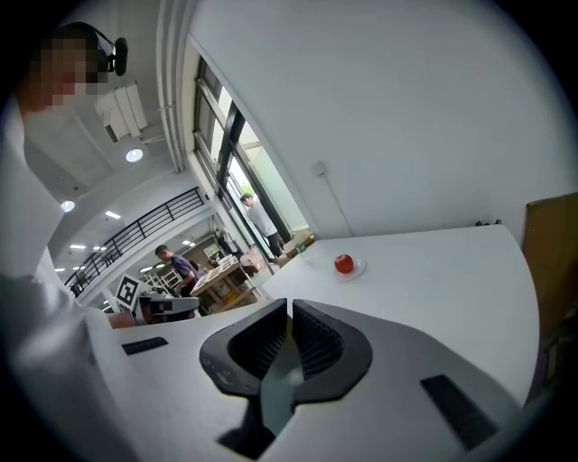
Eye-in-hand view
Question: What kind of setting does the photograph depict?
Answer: It depicts an indoor workspace with high ceilings, ceiling lights and large dark-framed windows.

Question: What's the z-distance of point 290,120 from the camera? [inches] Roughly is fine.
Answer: 31 inches.

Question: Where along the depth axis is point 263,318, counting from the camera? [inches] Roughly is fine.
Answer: 3 inches.

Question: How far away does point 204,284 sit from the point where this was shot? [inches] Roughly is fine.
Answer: 42 inches.

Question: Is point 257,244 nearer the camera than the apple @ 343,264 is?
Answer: No.

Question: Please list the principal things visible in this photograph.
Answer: The view includes a black gripper, a round red object on a white dish, a white table, large windows, a railing and several people.

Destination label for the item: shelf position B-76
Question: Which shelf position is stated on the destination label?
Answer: Shelf position B-76.

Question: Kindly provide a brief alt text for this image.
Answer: A wide-angle view past a black gripper shows a white table in a bright indoor workspace with people present.

